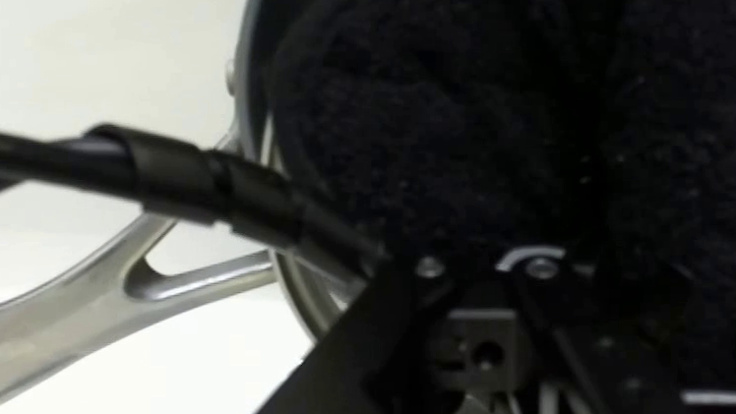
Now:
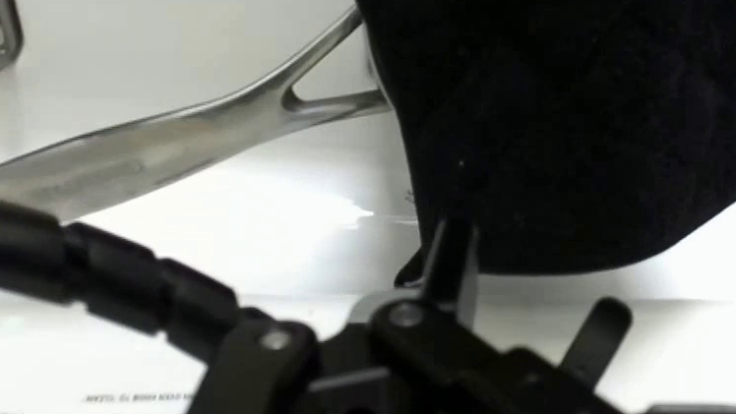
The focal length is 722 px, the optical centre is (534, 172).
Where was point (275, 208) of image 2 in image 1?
[210, 366]
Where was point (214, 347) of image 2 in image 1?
on the gripper
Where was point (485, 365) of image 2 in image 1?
on the gripper
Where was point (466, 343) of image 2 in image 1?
on the gripper
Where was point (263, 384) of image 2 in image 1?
on the gripper
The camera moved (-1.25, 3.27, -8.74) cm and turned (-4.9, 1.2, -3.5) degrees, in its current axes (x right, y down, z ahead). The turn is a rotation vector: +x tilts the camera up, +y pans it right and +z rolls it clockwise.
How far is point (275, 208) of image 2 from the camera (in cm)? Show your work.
In image 1: (210, 366)
Lens distortion: small
Without the rotation = (210, 366) rotated by (4.9, -1.2, 3.5) degrees = (188, 282)
Parallax in x = 188 - 275 = -87 px
Pixels from centre = 188 - 534 = -346 px
Depth = (focal length * move right - pixels from centre * move ahead) / parallax = (722 * (-1.25) - (-346) * (-8.74)) / (-87) = (-902.5 - 3024.04) / (-87) = -3926.54 / (-87) = 45.1 cm
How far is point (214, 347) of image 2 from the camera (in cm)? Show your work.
In image 1: it moves with the camera, so can't triangulate
Depth ≈ 12.9 cm
